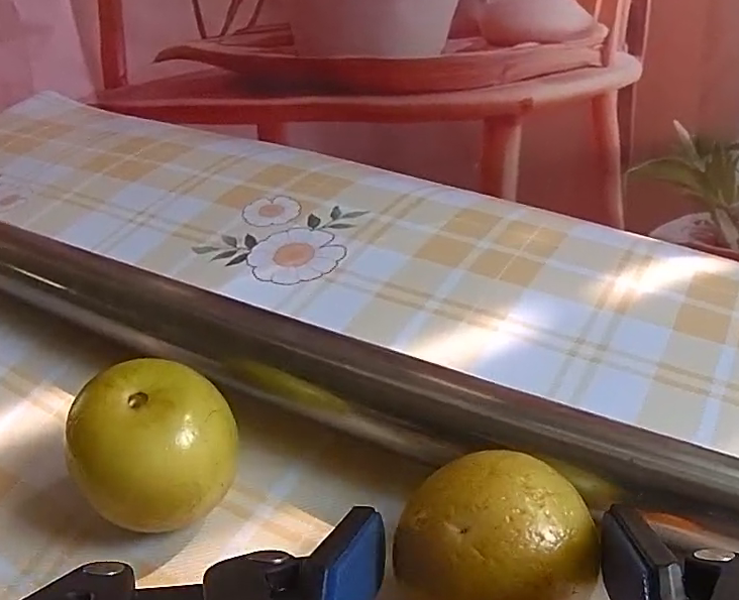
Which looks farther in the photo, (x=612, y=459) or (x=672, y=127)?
(x=672, y=127)

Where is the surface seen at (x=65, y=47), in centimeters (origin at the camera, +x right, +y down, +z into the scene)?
(-23.8, -19.2, 52.4)

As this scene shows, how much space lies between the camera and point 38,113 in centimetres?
48.4

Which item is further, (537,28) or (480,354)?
(537,28)

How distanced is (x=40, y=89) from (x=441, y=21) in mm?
309

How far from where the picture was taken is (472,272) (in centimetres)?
28.6

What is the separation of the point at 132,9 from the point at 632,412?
0.464 meters

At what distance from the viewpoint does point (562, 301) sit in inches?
10.57

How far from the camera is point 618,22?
538 millimetres

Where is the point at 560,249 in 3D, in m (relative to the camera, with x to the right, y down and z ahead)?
(0.076, -0.021, 0.297)

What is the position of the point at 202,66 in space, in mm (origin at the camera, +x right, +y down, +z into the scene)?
(-130, -176, 545)

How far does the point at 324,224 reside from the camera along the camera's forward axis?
0.322m

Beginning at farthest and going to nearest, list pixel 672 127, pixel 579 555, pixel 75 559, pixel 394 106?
pixel 672 127 > pixel 394 106 > pixel 75 559 > pixel 579 555

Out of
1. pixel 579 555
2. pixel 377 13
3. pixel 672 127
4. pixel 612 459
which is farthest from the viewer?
pixel 672 127

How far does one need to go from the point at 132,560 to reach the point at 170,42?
0.438 metres

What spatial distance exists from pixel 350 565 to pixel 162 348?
0.459 ft

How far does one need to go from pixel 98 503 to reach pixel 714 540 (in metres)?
0.156

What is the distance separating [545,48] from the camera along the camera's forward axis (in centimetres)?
54.3

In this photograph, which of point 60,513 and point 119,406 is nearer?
point 119,406

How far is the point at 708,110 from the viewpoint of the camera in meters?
0.592

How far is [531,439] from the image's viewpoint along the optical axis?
18.2 cm

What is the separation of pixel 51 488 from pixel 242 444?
63mm

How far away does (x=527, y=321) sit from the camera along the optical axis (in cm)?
26.0
